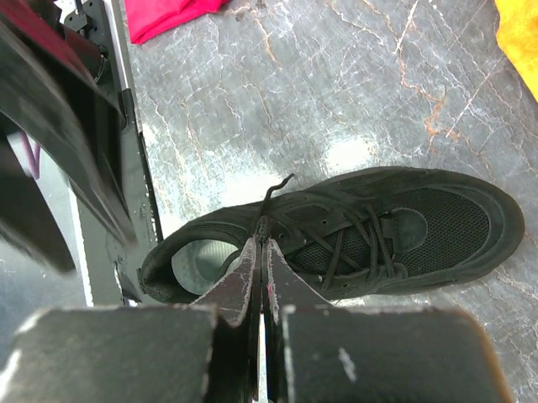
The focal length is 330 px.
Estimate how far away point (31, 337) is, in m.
0.033
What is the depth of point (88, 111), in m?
0.155
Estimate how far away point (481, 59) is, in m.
0.269
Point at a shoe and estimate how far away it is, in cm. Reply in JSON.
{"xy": [387, 230], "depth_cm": 21.5}
